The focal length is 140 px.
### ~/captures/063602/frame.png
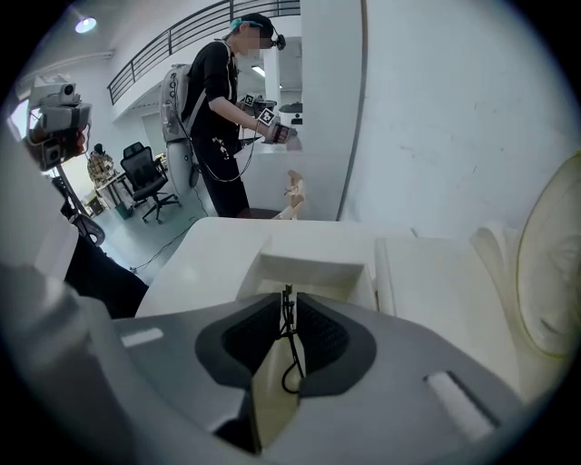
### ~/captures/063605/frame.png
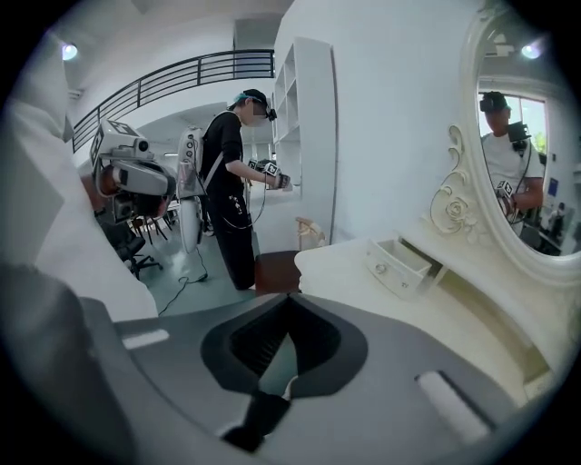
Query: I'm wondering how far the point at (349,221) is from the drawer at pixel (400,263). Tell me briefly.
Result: roughly 65.2 cm
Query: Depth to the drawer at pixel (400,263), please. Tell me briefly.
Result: It's roughly 26.7 cm from the lens.
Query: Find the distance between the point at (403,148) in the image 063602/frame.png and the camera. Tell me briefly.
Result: That's 25.4 cm.
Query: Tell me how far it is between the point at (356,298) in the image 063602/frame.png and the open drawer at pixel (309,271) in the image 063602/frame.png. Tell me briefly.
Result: approx 6.1 cm
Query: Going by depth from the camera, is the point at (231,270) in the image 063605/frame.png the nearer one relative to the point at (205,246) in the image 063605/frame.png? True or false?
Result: true
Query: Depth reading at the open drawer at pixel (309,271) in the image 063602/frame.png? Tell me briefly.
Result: Maybe 13.2 cm.
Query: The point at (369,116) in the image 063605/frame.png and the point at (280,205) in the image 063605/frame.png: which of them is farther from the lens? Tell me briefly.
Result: the point at (280,205) in the image 063605/frame.png
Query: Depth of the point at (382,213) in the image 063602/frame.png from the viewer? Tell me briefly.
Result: Depth: 37.7 cm.
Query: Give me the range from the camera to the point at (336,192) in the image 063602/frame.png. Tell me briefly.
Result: 76.4 cm.
